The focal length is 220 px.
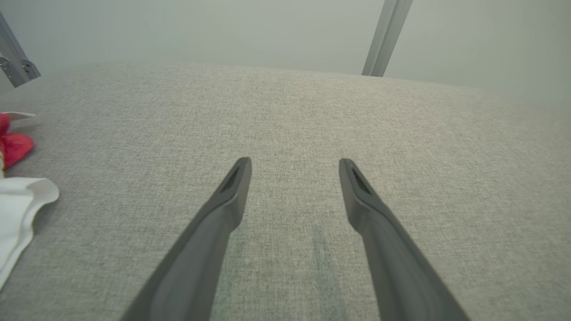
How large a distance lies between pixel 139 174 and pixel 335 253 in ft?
0.465

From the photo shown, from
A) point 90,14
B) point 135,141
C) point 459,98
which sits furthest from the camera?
point 90,14

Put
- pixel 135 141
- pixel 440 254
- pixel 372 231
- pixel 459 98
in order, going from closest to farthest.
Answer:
pixel 372 231 → pixel 440 254 → pixel 135 141 → pixel 459 98

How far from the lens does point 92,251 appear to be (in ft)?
0.373

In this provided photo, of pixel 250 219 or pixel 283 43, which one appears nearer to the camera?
pixel 250 219

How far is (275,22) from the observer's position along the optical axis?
550mm

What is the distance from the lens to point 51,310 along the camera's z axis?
0.094 metres

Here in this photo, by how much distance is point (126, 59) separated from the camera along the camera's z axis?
59.3cm

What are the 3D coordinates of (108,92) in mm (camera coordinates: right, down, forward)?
(-195, -68, 234)

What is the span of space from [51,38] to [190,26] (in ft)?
1.272

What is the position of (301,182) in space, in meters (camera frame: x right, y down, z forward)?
(0.012, 0.021, 0.158)

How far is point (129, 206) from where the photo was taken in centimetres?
13.4

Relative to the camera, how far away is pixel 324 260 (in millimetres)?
122

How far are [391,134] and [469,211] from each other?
8.9cm

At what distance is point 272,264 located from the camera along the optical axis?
4.63 inches

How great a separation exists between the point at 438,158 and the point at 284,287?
0.171 metres

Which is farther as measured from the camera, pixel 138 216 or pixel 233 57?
pixel 233 57

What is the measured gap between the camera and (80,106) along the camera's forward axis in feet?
0.687

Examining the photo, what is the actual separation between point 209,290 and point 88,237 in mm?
104

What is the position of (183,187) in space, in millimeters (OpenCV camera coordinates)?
(-69, 24, 147)

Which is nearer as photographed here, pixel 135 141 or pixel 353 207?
pixel 353 207

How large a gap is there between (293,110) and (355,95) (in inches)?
3.79

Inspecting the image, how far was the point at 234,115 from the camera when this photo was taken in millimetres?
212
